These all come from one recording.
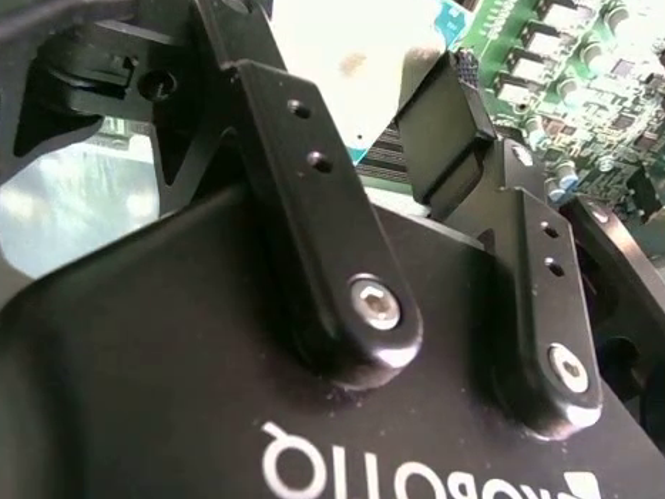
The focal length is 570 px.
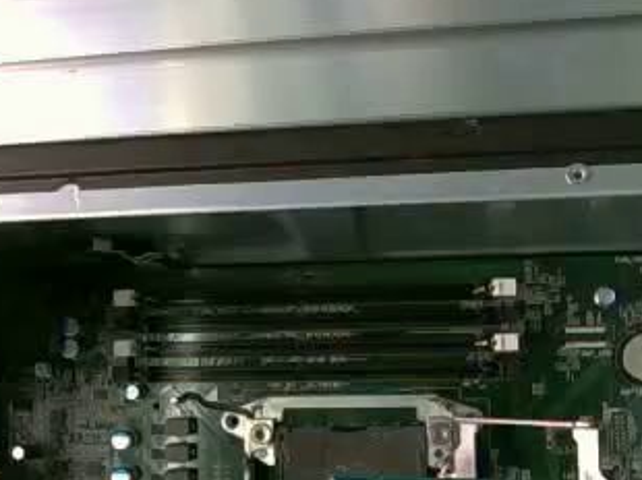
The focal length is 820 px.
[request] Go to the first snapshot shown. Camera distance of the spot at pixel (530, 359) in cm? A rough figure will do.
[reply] 8
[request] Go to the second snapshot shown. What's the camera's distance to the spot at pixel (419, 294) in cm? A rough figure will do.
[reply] 33
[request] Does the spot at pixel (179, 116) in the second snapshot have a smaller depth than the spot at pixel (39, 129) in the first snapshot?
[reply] No.
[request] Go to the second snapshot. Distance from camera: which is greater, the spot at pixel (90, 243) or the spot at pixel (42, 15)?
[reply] spot at pixel (42, 15)
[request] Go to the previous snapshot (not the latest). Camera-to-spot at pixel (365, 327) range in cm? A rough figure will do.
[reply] 6
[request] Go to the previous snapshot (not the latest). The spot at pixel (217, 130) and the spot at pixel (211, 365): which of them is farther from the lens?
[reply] spot at pixel (217, 130)
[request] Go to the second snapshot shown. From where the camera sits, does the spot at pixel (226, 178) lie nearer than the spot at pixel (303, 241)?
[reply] Yes.
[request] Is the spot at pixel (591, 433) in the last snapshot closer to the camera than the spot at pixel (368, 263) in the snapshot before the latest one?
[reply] No.
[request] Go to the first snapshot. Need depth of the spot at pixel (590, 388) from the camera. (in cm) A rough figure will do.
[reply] 8
